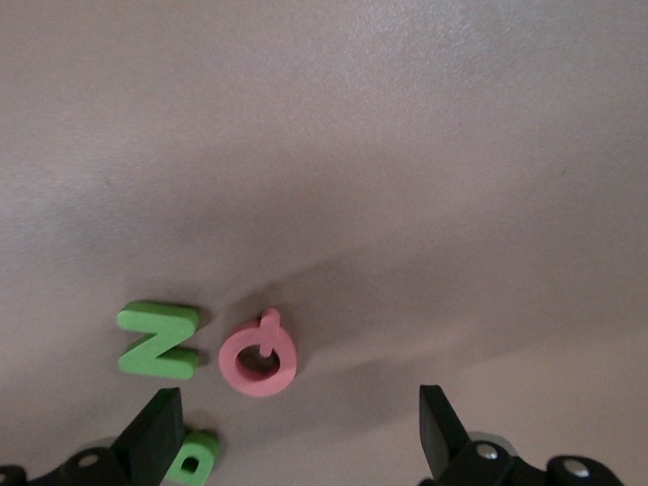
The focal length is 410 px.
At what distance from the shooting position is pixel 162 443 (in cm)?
13.0

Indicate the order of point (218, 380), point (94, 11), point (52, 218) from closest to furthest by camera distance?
point (94, 11)
point (52, 218)
point (218, 380)

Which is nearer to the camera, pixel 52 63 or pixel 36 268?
pixel 52 63

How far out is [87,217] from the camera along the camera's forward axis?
6.35 inches

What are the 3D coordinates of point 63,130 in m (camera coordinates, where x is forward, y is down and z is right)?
(0.152, -0.042, -0.097)

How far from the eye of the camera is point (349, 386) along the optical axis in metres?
0.184

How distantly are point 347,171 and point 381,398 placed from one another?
0.104 metres

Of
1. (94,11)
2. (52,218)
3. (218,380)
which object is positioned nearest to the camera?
(94,11)

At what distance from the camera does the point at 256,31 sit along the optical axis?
0.142m

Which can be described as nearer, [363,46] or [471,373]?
[363,46]

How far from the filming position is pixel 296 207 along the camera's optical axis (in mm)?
160

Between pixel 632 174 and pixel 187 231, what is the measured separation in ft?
0.576

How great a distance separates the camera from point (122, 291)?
171mm

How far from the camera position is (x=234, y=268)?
16.7 cm

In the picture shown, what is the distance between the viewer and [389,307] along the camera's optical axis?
172mm

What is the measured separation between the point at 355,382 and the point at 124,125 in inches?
5.58

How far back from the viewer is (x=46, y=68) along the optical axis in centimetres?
14.5

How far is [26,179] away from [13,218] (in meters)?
0.018

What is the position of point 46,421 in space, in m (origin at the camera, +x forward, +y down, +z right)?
(0.190, 0.084, -0.130)

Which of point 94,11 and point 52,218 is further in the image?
point 52,218

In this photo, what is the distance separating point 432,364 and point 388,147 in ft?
0.318

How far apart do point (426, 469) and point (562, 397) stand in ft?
0.239

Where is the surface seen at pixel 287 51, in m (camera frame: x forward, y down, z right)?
(0.144, -0.068, -0.013)
